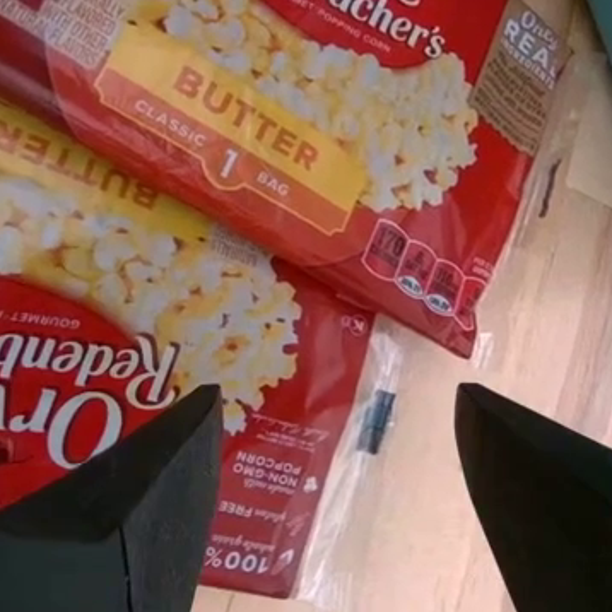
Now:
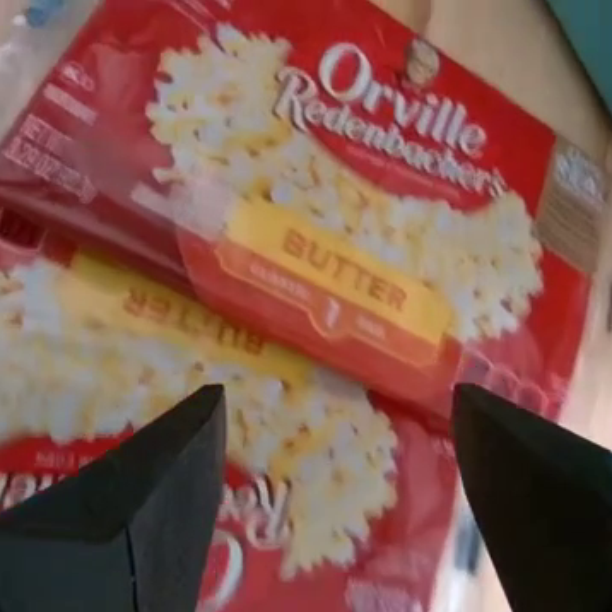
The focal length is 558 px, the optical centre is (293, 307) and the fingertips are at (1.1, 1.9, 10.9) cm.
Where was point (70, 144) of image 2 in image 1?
out of view
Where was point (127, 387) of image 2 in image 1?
out of view
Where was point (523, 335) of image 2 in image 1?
[447, 212]
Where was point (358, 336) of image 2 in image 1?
[259, 192]
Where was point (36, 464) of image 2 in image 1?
out of view
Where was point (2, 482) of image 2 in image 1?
out of view
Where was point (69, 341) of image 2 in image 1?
out of view
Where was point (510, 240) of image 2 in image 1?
[443, 106]
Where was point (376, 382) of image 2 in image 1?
[280, 246]
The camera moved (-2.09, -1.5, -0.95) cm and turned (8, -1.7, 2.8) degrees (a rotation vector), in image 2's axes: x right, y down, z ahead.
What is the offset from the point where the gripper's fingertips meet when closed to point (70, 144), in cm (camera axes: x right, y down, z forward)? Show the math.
Same point in image 1: out of view, so can't triangulate
Estimated depth: about 12.1 cm
Right of the camera = (x - centre x) * depth / focal length = (70 - 293) * 12.1 / 558 = -4.8 cm
Down from the camera = (y - centre y) * depth / focal length = (144 - 307) * 12.1 / 558 = -3.5 cm
From the fingertips = (right, down, depth) - fingertips = (-4.8, -3.5, 12.1) - (1.1, 1.9, 10.9) = (-5.9, -5.4, 1.2) cm
Would the fingertips close on that exact spot? no
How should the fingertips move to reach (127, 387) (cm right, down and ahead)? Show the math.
Same point in image 1: out of view, so can't triangulate
Estimated depth: about 12.4 cm
Right of the camera = (x - centre x) * depth / focal length = (127 - 293) * 12.4 / 558 = -3.7 cm
Down from the camera = (y - centre y) * depth / focal length = (387 - 307) * 12.4 / 558 = 1.8 cm
From the fingertips = (right, down, depth) - fingertips = (-3.7, 1.8, 12.4) - (1.1, 1.9, 10.9) = (-4.8, -0.1, 1.5) cm
Would the fingertips close on that exact spot? maybe
